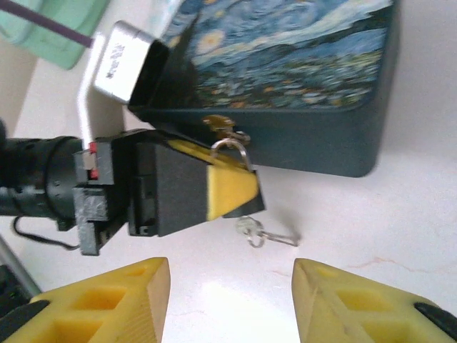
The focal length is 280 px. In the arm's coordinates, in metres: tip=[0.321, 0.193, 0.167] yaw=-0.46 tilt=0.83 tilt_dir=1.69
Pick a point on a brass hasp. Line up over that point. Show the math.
Brass hasp: pixel (220, 126)
Spot straight below the gripper: (329, 248)
Error right in the picture ≈ -0.040 m
Error up in the picture ≈ 0.077 m
Picture right, in the arm's axes = (cos(yaw), sin(yaw)) = (cos(-0.46), sin(-0.46)) = (0.896, -0.444)
Picture up, in the arm's axes = (-sin(yaw), cos(yaw)) = (0.444, 0.896)
Move = error right · picture right + error up · picture up = -0.040 · (0.896, -0.444) + 0.077 · (0.444, 0.896) = (-0.002, 0.087) m
Goal = tip + move = (0.321, 0.193) + (-0.002, 0.087) = (0.319, 0.280) m
Distance to move = √((-0.002)² + 0.087²) = 0.087 m
Lined up before moving (within 0.02 m)? 0.087 ≥ 0.02, so no
